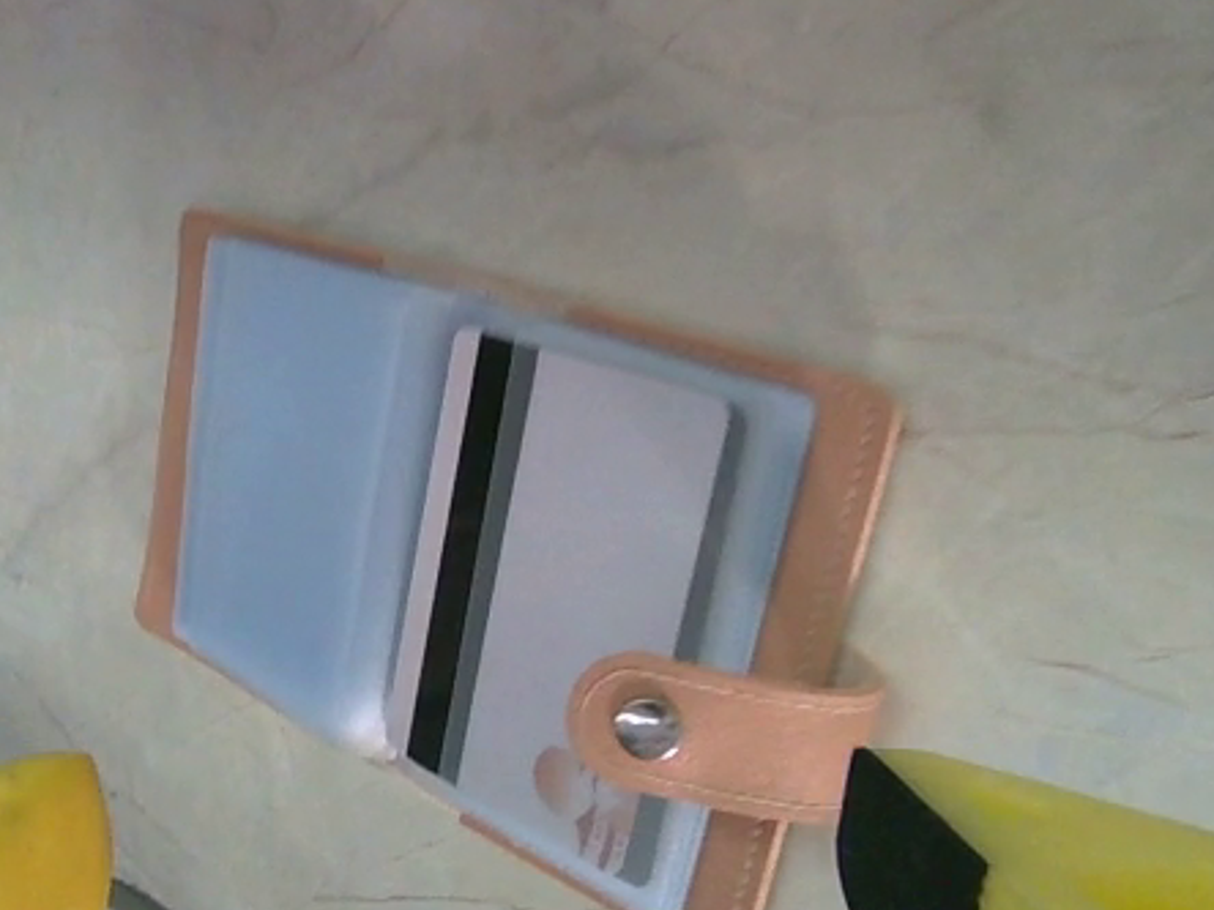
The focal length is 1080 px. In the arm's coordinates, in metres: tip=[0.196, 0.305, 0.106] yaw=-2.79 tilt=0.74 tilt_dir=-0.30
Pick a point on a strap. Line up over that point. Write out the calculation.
Strap: at (731, 722)
Where the gripper would land: (813, 609)
Error right in the picture: about -0.005 m
Error up in the picture: about -0.013 m
Picture right, in the arm's axes = (cos(yaw), sin(yaw)) = (cos(-2.79), sin(-2.79)) = (-0.939, -0.344)
Picture up, in the arm's axes = (-sin(yaw), cos(yaw)) = (0.344, -0.939)
Move = error right * picture right + error up * picture up = -0.005 * (-0.939, -0.344) + (-0.013) * (0.344, -0.939) = (0.000, 0.014) m
Target = tip + move = (0.196, 0.305) + (0.000, 0.014) = (0.196, 0.319) m
Length of the move = sqrt(0.000^2 + 0.014^2) = 0.014 m
Lined up before moving (within 0.02 m)? 0.014 < 0.02, so yes
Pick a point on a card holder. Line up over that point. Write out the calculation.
Card holder: at (498, 577)
Where the gripper would land: (813, 609)
Error right in the picture: about -0.056 m
Error up in the picture: about -0.001 m
Picture right, in the arm's axes = (cos(yaw), sin(yaw)) = (cos(-2.79), sin(-2.79)) = (-0.939, -0.344)
Picture up, in the arm's axes = (-sin(yaw), cos(yaw)) = (0.344, -0.939)
Move = error right * picture right + error up * picture up = -0.056 * (-0.939, -0.344) + (-0.001) * (0.344, -0.939) = (0.052, 0.020) m
Target = tip + move = (0.196, 0.305) + (0.052, 0.020) = (0.248, 0.325) m
Length of the move = sqrt(0.052^2 + 0.020^2) = 0.056 m
Lined up before moving (within 0.02 m)? 0.056 >= 0.02, so no
